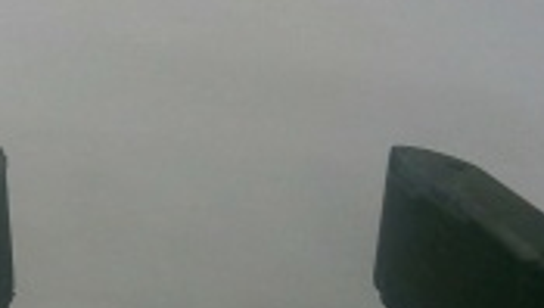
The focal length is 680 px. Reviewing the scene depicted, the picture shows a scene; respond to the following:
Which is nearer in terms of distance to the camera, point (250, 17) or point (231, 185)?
point (231, 185)

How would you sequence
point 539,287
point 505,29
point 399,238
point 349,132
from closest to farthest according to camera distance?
1. point 539,287
2. point 399,238
3. point 349,132
4. point 505,29

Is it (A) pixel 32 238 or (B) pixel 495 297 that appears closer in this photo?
(B) pixel 495 297

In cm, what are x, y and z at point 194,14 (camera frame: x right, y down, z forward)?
(-2.1, -3.6, 17.8)

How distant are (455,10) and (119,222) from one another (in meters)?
0.11

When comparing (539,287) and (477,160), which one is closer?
(539,287)

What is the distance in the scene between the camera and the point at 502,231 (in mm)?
81

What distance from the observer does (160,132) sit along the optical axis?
0.16 metres

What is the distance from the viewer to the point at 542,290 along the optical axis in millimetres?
75

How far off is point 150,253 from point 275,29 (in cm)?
7.1

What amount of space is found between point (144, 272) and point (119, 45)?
0.207 feet

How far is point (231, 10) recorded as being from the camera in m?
0.18

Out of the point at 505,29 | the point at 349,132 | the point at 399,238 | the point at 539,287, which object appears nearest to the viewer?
the point at 539,287

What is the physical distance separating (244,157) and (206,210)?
0.02 m

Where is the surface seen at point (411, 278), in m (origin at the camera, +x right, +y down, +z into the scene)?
(0.018, 0.017, 0.095)

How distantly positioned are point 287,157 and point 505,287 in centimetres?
8.2

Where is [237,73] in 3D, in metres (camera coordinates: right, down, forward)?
(-0.009, -0.020, 0.169)

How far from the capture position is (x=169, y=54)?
169 mm

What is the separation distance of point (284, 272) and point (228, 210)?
18 millimetres

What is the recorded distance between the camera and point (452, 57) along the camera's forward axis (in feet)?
0.59

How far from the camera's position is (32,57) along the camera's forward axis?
16.3 cm

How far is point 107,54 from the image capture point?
6.57 inches

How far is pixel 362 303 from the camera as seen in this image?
139 mm
